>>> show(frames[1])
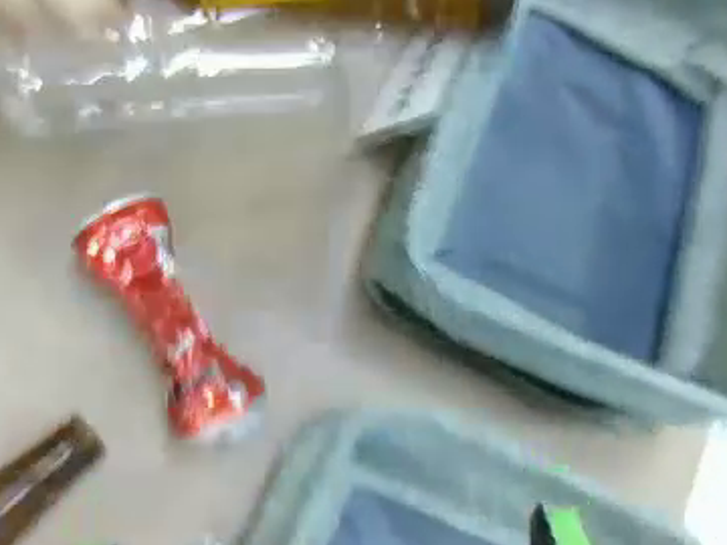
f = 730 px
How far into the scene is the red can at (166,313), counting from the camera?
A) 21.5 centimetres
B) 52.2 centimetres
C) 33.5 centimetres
C)
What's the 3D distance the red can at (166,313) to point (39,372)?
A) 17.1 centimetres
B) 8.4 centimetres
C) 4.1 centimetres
B)
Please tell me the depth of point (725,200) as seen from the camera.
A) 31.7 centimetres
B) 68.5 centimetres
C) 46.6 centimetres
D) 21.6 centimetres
C)
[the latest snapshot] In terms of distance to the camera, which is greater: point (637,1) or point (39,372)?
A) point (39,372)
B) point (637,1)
B)
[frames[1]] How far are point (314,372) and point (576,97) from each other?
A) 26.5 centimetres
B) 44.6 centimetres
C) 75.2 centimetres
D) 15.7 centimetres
A)
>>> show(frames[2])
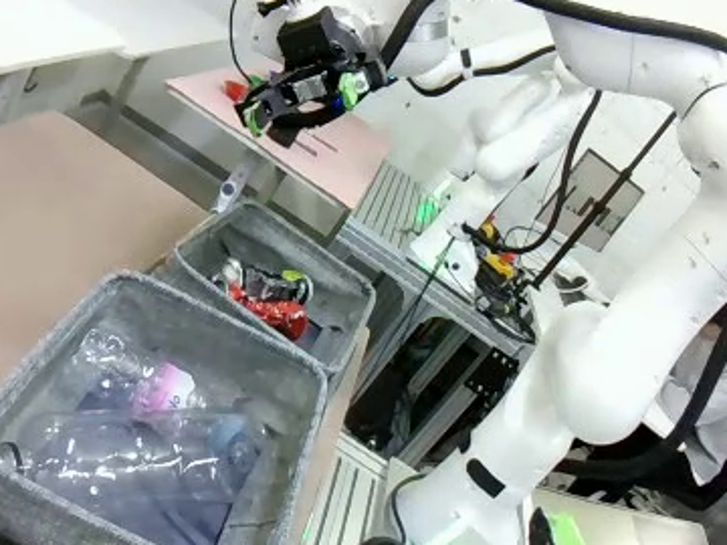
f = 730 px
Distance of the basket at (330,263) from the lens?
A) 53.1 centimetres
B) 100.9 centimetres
B)
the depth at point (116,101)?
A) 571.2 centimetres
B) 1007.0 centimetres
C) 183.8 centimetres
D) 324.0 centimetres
D)
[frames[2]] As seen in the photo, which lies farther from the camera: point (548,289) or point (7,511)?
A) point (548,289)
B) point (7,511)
A)
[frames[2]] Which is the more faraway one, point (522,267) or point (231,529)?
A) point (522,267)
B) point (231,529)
A)
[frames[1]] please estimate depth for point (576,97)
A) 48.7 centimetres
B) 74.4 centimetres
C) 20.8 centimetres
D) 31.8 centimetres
A)
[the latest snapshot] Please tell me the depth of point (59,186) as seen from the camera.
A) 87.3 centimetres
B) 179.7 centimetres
A)
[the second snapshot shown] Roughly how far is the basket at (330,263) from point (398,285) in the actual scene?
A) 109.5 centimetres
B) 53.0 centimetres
A)
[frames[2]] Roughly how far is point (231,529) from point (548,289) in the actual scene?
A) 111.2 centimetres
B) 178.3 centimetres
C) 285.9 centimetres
B)
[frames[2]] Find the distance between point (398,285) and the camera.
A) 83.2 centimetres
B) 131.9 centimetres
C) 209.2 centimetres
C)
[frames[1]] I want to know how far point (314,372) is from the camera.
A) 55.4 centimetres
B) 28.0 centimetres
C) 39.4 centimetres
C)
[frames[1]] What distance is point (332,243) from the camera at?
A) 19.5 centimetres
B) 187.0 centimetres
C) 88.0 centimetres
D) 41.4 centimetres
D)
